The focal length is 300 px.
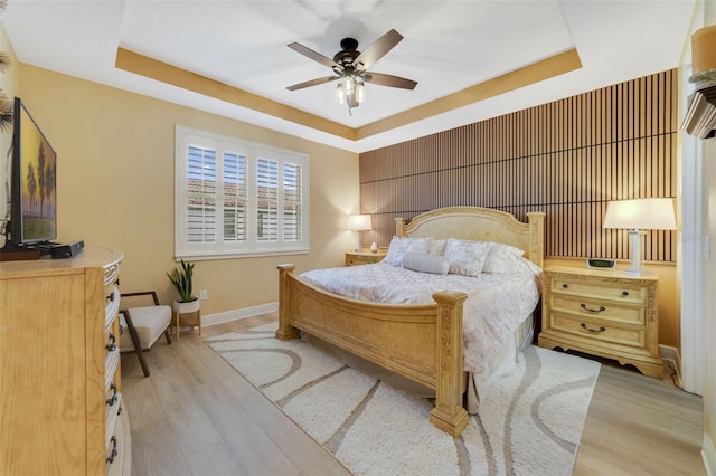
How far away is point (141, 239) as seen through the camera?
3.37 metres

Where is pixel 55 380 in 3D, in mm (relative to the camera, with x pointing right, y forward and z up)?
(-1065, 1047, -502)

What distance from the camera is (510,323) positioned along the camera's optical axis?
2.42 metres

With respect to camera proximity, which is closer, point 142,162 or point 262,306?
point 142,162

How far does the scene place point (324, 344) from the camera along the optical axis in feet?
9.77

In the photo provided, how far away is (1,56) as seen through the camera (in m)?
1.21

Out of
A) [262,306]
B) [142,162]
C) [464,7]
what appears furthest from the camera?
[262,306]

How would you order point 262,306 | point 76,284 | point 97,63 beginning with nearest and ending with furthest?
point 76,284 < point 97,63 < point 262,306

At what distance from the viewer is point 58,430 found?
1.06 meters

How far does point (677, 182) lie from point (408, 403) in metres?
3.12

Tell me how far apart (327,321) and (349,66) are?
2304 mm

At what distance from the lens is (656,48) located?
96.1 inches

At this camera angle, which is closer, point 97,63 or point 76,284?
point 76,284

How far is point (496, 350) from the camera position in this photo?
2107 mm

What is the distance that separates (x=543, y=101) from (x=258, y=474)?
4.33 m

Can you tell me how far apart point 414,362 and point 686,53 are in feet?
10.8

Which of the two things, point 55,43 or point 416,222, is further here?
point 416,222

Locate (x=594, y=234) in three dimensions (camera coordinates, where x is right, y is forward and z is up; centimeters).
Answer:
(257, 323, 4)

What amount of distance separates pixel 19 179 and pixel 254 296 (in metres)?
3.25

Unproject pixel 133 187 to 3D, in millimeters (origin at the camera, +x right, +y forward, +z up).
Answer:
(-2497, 3312, 567)

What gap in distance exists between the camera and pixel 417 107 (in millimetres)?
4148

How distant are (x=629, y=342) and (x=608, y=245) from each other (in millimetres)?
1030

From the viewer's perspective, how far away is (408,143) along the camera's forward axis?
16.4ft
